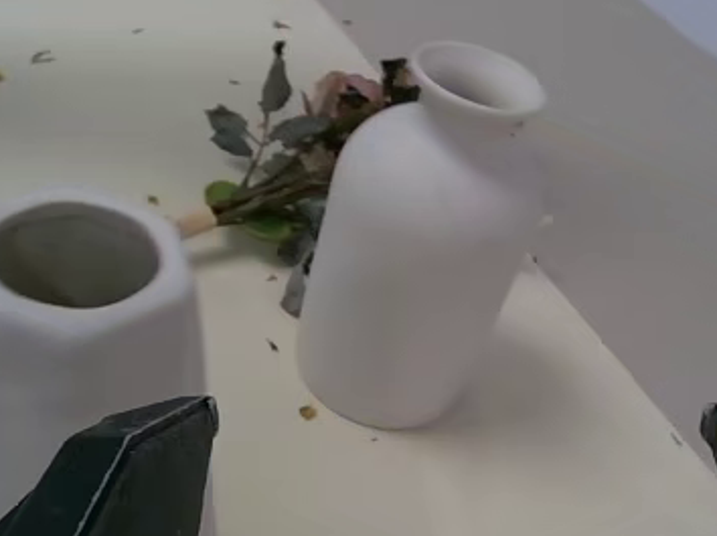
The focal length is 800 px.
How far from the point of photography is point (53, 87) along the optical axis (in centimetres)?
45.6

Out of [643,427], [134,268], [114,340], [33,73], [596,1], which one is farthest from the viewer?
[596,1]

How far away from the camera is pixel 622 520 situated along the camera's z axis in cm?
31.9

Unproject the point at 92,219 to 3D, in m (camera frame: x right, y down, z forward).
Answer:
(-0.052, -0.009, 0.162)

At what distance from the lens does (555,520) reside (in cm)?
31.1

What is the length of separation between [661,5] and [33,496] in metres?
0.86

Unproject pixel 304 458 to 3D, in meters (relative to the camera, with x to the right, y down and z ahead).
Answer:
(-0.020, 0.073, 0.305)

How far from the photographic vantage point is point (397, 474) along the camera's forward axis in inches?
12.18

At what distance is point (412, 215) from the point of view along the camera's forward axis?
0.27 m

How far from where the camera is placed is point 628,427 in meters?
0.36

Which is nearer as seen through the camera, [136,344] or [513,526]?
[136,344]

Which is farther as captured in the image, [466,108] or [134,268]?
[466,108]

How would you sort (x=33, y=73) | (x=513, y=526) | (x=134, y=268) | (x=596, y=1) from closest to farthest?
(x=134, y=268)
(x=513, y=526)
(x=33, y=73)
(x=596, y=1)

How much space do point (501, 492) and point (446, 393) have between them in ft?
0.15

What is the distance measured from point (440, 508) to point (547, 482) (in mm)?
53

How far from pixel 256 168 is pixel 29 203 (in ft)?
0.94

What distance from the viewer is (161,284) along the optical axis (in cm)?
14.5

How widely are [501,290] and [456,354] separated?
32 mm

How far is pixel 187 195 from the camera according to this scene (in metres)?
0.41

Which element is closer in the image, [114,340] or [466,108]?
[114,340]

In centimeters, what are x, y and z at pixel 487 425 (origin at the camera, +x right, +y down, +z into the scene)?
(5.6, 6.9, 34.1)

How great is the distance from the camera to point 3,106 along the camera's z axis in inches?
16.99

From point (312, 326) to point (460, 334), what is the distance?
0.197ft
